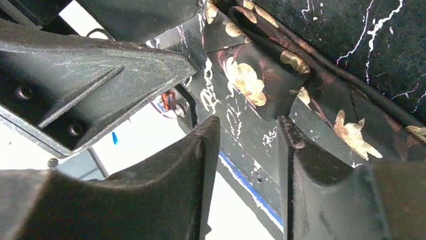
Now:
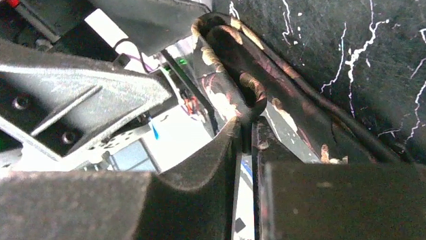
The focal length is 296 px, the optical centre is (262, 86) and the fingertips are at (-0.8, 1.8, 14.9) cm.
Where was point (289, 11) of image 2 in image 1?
out of view
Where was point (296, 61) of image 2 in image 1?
[313, 37]
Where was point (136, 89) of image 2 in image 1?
[162, 67]
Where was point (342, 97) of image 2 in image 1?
[358, 67]
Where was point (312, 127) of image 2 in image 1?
[328, 95]
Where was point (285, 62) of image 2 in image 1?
[300, 39]
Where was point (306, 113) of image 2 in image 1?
[324, 83]
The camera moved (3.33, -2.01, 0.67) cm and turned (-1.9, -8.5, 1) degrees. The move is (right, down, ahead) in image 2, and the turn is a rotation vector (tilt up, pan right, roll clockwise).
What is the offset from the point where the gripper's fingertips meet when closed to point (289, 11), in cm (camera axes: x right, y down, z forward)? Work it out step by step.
Same point in image 1: out of view, so can't triangulate
Depth ≈ 13.1 cm
Right of the camera = (x - centre x) · depth / focal length = (289 - 262) · 13.1 / 296 = 1.2 cm
Down from the camera = (y - centre y) · depth / focal length = (11 - 86) · 13.1 / 296 = -3.3 cm
From the fingertips = (right, down, depth) - fingertips = (1.2, -3.3, 13.1) - (-0.8, 1.8, 14.9) = (2.0, -5.1, -1.8) cm
Between the fingers? no
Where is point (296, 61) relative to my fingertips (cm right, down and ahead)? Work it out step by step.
Same point in image 1: (313, 37)
Lens distortion: small
Without the rotation = (313, 37) rotated by (1.9, 8.5, -1) degrees = (359, 23)
Parallax in x = 359 - 296 = 63 px
Pixels from centre = 359 - 262 = 97 px
Depth = (focal length · move right - pixels from centre · move ahead) / parallax = (296 · 3.33 - 97 · 0.67) / 63 = (985.68 - 64.99) / 63 = 920.69 / 63 = 14.6 cm
Right of the camera = (x - centre x) · depth / focal length = (296 - 262) · 14.6 / 296 = 1.7 cm
Down from the camera = (y - centre y) · depth / focal length = (61 - 86) · 14.6 / 296 = -1.2 cm
From the fingertips = (right, down, depth) - fingertips = (1.7, -1.2, 14.6) - (-0.8, 1.8, 14.9) = (2.5, -3.0, -0.3) cm
Between the fingers? no
